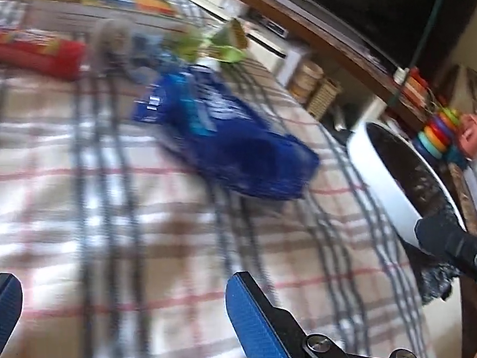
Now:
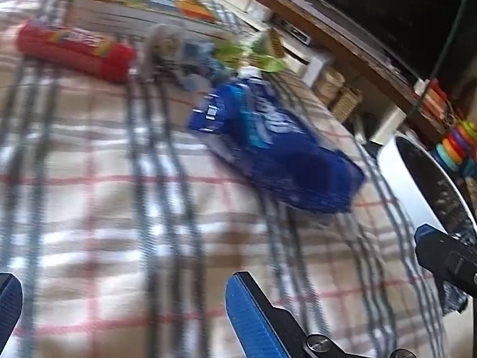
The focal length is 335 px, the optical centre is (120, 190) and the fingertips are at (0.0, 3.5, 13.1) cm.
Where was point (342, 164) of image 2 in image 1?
[291, 148]
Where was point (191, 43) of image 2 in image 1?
[139, 36]
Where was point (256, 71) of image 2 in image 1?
[213, 62]
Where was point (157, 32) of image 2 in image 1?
[105, 27]
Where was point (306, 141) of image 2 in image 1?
[253, 127]
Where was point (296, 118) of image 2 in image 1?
[243, 104]
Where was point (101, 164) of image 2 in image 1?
[43, 159]
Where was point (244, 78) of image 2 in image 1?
[188, 67]
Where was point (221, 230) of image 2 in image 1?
[164, 220]
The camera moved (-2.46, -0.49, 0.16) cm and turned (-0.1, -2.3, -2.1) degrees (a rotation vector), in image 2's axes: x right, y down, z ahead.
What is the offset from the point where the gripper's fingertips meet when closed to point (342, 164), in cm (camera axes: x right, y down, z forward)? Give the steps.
Same point in image 1: (291, 148)
Lens distortion: too large to triangulate
Depth: about 15.8 cm
Right of the camera: about 12.5 cm
Down from the camera: about -1.4 cm
From the fingertips = (right, down, depth) - fingertips = (12.5, -1.4, 15.8) - (0.0, 3.5, 13.1) = (12.5, -4.9, 2.7) cm
Would the fingertips close on that exact spot? no
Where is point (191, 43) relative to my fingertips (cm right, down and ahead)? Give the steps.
Same point in image 1: (139, 36)
Lens distortion: too large to triangulate
Depth: about 22.6 cm
Right of the camera: about 5.2 cm
Down from the camera: about -10.8 cm
From the fingertips = (right, down, depth) - fingertips = (5.2, -10.8, 22.6) - (0.0, 3.5, 13.1) = (5.2, -14.3, 9.5) cm
Would the fingertips close on that exact spot? no
